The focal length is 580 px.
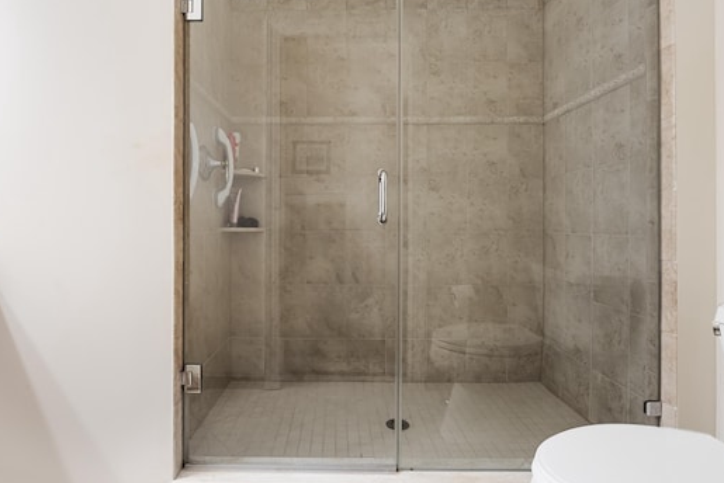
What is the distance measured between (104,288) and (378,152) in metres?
0.98

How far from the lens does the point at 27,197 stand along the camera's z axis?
1791mm

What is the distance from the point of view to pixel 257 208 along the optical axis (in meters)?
1.94

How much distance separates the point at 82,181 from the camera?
70.6 inches

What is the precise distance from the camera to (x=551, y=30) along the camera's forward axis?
6.40 feet

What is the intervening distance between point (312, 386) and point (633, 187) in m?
1.27

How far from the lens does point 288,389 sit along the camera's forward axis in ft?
6.42

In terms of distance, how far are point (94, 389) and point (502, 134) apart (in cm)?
155

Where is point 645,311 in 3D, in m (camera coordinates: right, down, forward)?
(0.94, 0.23, 1.97)

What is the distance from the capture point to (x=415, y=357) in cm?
196

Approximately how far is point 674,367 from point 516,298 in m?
0.53

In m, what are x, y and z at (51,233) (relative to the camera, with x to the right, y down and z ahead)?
(-0.98, -0.02, 1.80)

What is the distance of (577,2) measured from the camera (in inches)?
77.2

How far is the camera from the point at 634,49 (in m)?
1.96

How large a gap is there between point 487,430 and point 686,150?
1110mm

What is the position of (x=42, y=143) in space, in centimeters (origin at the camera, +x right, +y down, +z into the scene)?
(-101, -31, 179)

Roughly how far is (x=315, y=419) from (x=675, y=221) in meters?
1.33

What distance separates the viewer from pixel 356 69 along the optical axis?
6.30 feet
